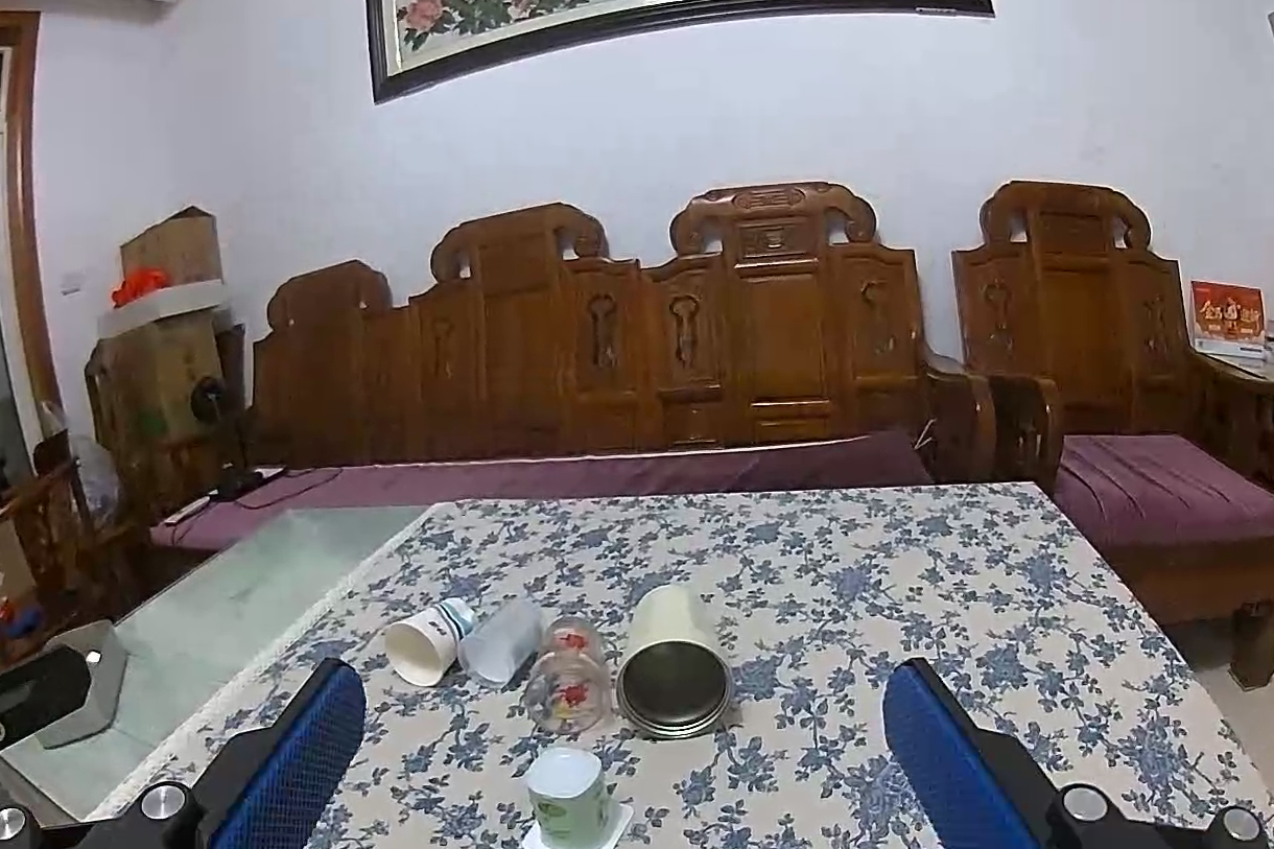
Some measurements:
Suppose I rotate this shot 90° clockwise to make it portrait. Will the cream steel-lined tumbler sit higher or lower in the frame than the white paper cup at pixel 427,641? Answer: Lower
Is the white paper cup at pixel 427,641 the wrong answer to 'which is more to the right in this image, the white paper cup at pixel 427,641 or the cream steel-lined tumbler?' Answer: Yes
